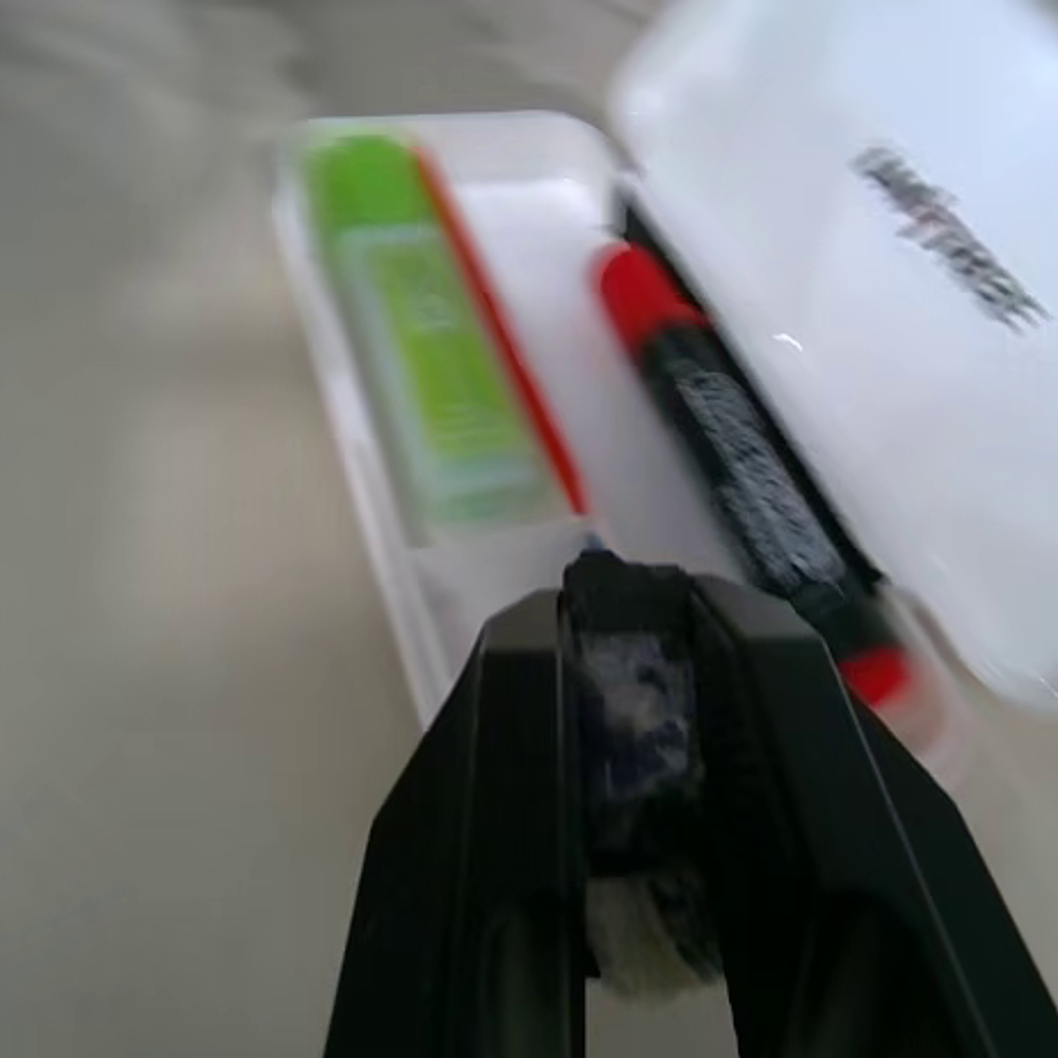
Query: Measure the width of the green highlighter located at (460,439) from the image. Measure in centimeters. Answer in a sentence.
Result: The green highlighter located at (460,439) is approximately 2.6 cm in width.
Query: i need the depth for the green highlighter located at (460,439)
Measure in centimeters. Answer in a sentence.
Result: The camera is separated from the green highlighter located at (460,439) by 16.9 cm.
